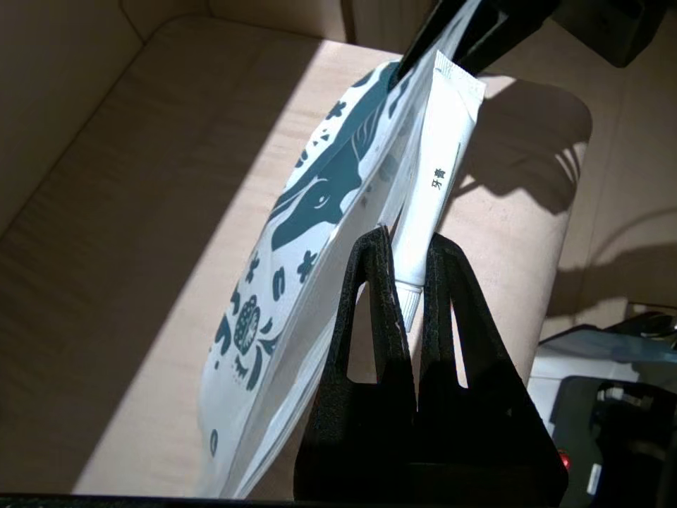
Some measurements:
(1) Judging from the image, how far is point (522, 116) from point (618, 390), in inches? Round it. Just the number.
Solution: 22
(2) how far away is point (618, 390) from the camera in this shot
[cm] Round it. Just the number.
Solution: 67
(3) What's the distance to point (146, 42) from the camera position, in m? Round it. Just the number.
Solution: 0.41
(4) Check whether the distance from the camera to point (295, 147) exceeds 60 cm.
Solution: no
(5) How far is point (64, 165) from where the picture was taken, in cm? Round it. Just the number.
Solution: 36
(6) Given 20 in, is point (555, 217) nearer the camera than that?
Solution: yes
